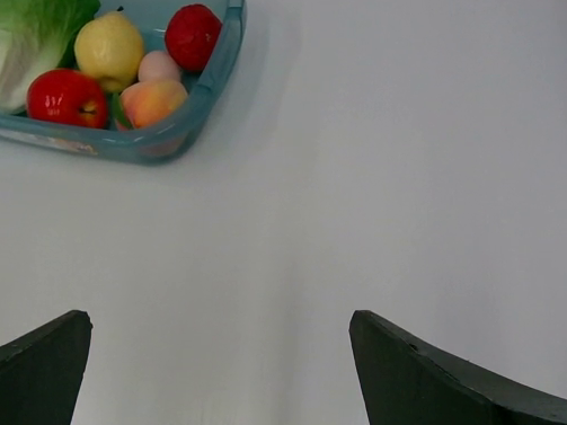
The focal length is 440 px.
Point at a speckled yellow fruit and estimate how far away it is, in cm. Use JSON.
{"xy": [108, 45], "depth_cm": 46.3}
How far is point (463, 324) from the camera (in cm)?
36.7
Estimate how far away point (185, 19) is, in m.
0.46
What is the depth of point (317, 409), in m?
0.36
